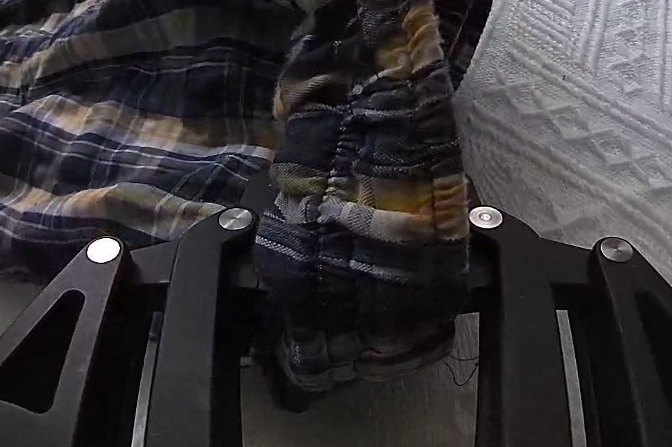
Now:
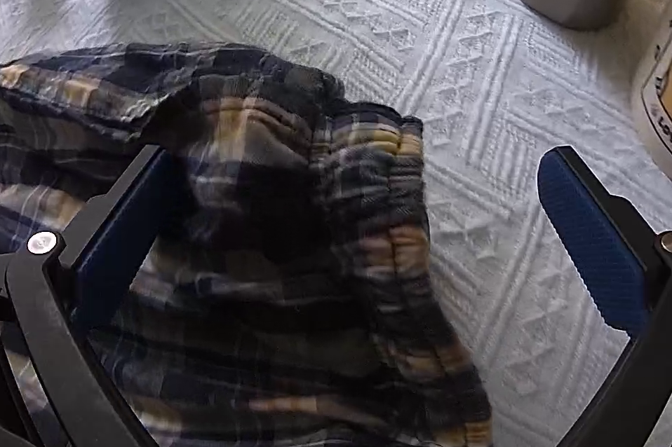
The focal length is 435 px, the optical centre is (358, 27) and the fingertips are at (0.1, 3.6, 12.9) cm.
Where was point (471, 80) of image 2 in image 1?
[646, 21]
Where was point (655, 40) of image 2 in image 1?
out of view
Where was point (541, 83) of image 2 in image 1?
out of view
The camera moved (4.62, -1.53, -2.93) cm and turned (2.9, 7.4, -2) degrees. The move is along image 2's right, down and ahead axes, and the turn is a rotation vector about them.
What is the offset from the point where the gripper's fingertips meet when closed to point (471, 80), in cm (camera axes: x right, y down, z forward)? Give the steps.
In image 1: (646, 21)
Lens distortion: too large to triangulate
Depth by eye: about 19.4 cm
Right of the camera: about 5.2 cm
Down from the camera: about 2.4 cm
Offset = (right, down, depth) - fingertips = (5.2, 2.4, 19.4) - (0.1, 3.6, 12.9) = (5.1, -1.2, 6.5) cm
Would the fingertips close on that exact spot? no
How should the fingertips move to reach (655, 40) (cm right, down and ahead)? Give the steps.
In image 1: out of view, so can't triangulate
Depth by eye: about 15.3 cm
Right of the camera: about 12.6 cm
Down from the camera: about 0.5 cm
Offset = (right, down, depth) - fingertips = (12.6, 0.5, 15.3) - (0.1, 3.6, 12.9) = (12.5, -3.1, 2.4) cm
Would the fingertips close on that exact spot? no
